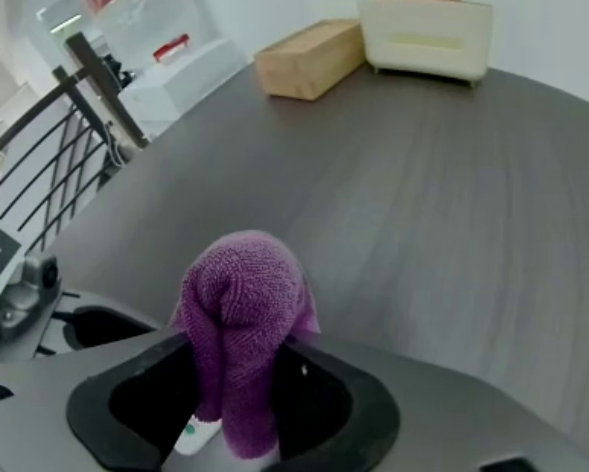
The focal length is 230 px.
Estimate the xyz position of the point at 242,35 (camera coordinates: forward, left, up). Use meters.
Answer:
(0.485, 0.110, 0.547)

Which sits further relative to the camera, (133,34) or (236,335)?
(133,34)

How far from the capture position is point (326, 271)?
194 millimetres

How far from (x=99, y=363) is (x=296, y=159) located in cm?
27.0

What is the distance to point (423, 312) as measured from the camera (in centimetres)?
16.5

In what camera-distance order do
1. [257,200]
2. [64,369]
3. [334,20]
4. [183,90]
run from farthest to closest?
1. [183,90]
2. [334,20]
3. [257,200]
4. [64,369]

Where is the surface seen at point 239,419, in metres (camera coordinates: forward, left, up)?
(0.093, 0.021, -0.088)

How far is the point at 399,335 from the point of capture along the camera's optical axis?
160 mm

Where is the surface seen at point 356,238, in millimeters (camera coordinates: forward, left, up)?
(206, -55, -2)

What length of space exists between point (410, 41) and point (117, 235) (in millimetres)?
530

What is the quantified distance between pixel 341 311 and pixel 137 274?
21.5 centimetres

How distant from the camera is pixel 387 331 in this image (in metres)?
0.163

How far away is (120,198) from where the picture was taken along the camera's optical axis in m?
0.308

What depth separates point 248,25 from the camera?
454 mm

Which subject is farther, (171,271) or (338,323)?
(171,271)

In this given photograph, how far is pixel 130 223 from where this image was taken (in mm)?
269

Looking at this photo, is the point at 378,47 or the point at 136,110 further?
the point at 136,110

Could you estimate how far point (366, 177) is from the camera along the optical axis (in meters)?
0.242

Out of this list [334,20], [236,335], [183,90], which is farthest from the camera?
[183,90]

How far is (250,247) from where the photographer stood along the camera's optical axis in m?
0.093

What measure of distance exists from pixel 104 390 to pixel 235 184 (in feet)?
0.831

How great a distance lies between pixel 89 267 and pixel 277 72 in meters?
0.426

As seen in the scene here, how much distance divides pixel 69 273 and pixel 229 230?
0.875 feet
